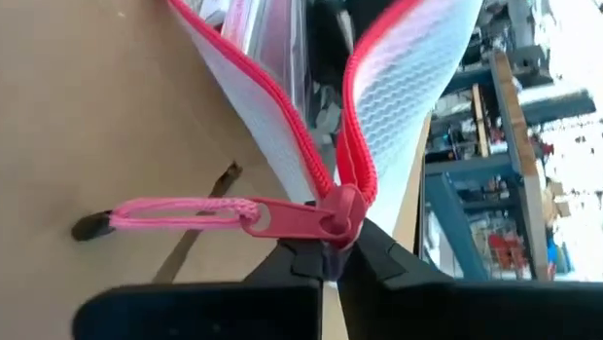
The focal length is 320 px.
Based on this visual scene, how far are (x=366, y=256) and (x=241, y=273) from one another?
112mm

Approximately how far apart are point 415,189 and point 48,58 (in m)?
0.404

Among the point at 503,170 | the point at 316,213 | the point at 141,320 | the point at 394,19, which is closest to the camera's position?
the point at 141,320

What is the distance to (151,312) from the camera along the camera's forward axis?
0.116 ft

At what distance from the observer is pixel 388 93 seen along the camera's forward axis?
133 millimetres

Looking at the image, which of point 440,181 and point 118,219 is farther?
point 440,181

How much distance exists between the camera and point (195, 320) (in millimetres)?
36

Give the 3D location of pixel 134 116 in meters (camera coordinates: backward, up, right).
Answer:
(-0.131, 0.022, -0.070)

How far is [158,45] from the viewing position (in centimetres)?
14.6

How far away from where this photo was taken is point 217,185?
16.1cm

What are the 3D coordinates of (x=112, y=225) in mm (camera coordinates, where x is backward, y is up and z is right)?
(-113, -20, -69)

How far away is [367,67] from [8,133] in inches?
4.93

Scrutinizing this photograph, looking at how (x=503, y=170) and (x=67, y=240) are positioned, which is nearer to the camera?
(x=67, y=240)

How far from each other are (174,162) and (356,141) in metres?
0.085

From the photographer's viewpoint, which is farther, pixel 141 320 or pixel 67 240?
pixel 67 240

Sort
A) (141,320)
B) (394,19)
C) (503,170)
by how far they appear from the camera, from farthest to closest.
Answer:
1. (503,170)
2. (394,19)
3. (141,320)

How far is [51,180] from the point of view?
10.3 centimetres

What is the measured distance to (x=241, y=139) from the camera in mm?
182

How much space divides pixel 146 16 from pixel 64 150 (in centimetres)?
7.3

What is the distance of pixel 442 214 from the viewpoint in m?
1.384

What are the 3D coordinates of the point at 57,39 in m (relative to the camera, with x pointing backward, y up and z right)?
(-0.111, 0.047, -0.088)

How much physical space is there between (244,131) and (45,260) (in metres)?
0.112

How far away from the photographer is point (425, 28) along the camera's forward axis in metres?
0.133
